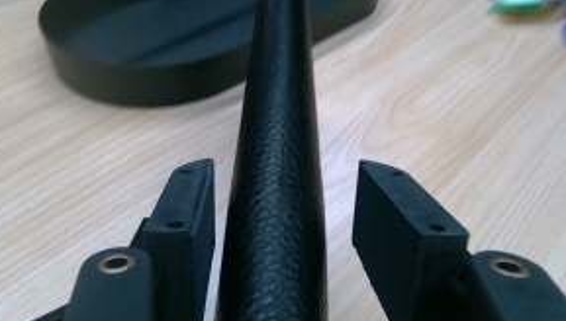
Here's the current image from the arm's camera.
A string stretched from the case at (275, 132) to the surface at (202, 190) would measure 3.4 centimeters.
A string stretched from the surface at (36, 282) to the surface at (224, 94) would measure 15.5 centimeters.
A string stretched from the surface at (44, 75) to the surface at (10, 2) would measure 12.5 centimeters.
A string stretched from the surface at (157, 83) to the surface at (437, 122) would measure 17.2 centimeters.
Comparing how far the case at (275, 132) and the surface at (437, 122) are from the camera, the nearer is the case at (275, 132).
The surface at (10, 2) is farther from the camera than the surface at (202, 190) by 25.3 centimeters.
